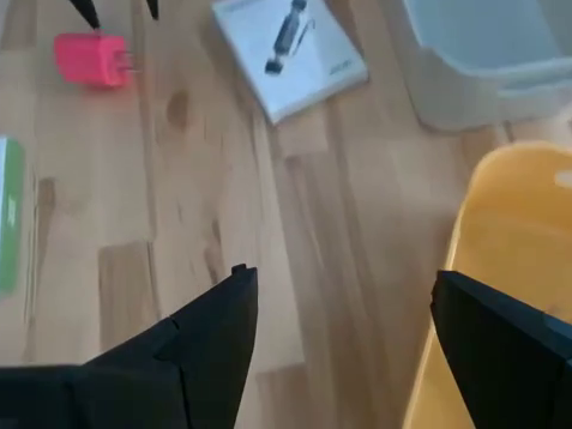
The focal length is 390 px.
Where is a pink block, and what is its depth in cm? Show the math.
Pixel: (91, 58)
Edge pixels: (55, 59), (126, 59)
Size in pixels = 126 - 55 = 71 px
True size ≈ 5.0 cm
Depth = focal length * true size / size in pixels = 390 * 5.0 / 71 = 27.5 cm
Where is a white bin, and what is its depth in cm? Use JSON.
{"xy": [504, 55], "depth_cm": 29.9}
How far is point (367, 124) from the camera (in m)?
0.286
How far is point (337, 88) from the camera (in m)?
0.288
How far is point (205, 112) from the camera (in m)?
0.295
